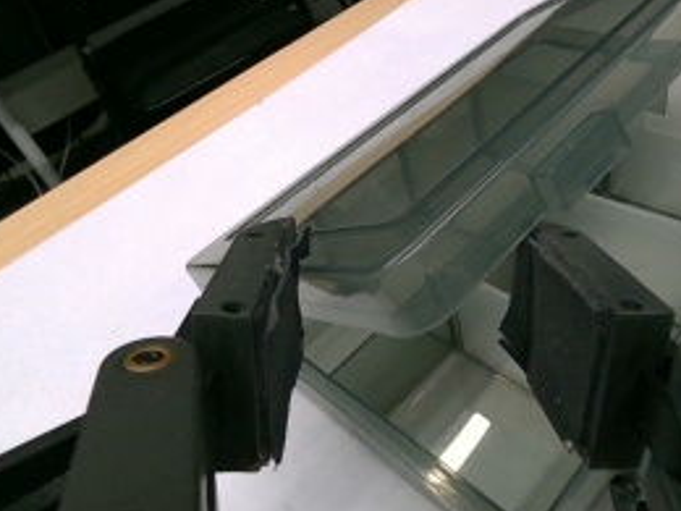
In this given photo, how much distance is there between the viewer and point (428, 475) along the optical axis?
0.128 m

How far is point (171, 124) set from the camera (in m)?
0.442

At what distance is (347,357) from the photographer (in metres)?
0.161

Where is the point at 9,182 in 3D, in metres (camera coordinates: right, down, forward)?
(-1.020, -0.226, 1.803)

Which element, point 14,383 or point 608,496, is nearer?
point 608,496

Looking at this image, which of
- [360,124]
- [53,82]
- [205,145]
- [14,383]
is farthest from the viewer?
[53,82]

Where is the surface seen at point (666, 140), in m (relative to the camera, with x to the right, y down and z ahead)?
(0.116, -0.041, 0.196)

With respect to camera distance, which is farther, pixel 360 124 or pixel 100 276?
pixel 360 124

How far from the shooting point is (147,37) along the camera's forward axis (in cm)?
122.0

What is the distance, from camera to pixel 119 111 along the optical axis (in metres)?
1.128

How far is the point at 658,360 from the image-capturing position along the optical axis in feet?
0.244

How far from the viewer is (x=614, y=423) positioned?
0.077 meters

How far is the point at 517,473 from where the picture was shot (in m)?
0.160

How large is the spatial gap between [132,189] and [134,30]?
1094 millimetres

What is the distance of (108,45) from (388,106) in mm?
1116

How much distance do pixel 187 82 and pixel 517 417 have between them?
1.034 m

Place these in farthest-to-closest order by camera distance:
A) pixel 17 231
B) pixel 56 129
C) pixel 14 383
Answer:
pixel 56 129 → pixel 17 231 → pixel 14 383

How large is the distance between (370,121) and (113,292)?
16.3cm

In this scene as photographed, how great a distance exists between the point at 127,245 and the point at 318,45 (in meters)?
0.265

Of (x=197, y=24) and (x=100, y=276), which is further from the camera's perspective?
(x=197, y=24)

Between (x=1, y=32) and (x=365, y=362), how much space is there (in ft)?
5.174

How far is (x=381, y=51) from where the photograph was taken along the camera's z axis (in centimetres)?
38.6

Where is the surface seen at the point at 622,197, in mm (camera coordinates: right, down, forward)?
(115, -24, 226)
